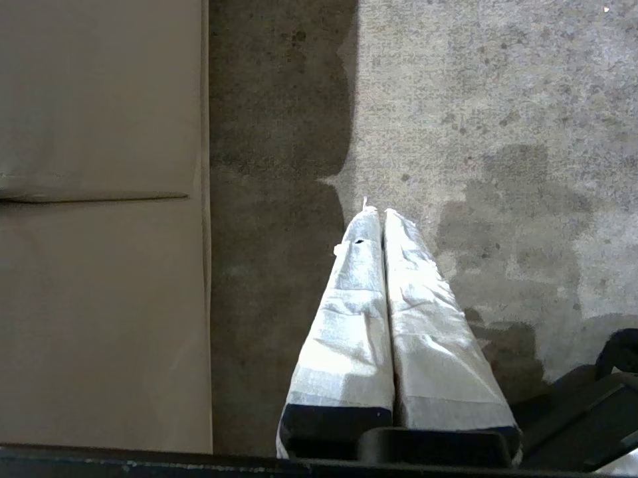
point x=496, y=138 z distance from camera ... 50.5 centimetres
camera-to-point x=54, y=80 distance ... 17.7 centimetres
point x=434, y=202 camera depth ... 52.0 centimetres
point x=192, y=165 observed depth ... 35.8 centimetres
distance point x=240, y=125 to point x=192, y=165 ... 19.1 centimetres
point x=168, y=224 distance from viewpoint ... 31.6 centimetres
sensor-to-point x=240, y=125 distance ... 53.2 centimetres
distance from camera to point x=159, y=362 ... 29.0 centimetres
